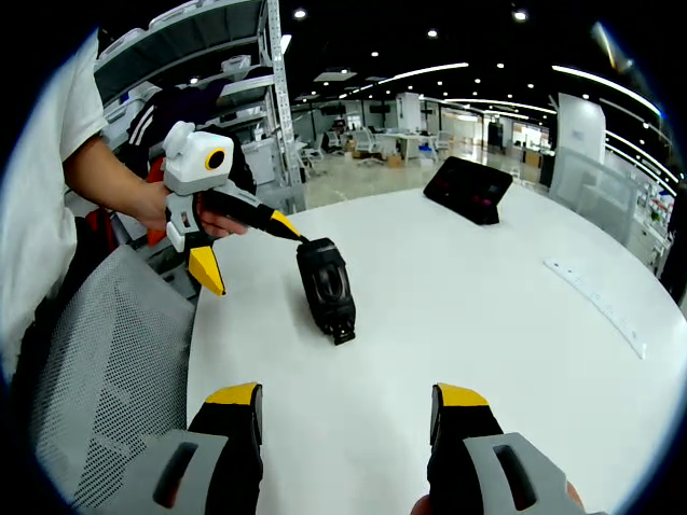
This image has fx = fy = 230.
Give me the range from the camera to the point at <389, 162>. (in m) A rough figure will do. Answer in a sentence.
I'd say 4.08 m.

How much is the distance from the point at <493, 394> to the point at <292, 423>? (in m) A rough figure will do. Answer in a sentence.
The distance is about 0.19 m.

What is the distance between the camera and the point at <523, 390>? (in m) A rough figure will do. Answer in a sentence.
It's roughly 0.14 m from the lens.

